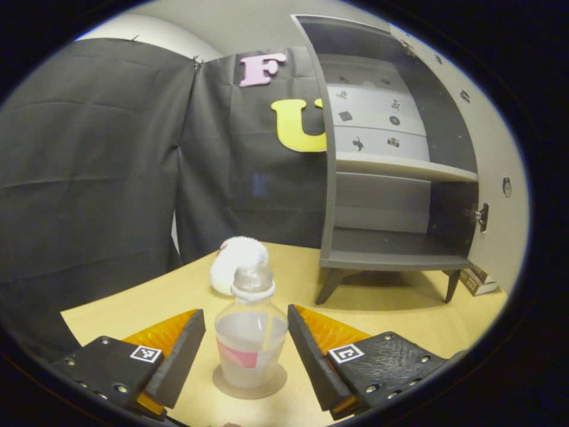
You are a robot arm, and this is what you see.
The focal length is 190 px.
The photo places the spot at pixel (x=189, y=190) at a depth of 870 mm.
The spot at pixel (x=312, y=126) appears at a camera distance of 739 mm.
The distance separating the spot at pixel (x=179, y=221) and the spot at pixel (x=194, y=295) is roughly 660 mm.
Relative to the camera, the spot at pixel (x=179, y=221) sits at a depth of 901 mm.
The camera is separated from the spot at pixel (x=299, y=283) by 490 mm.
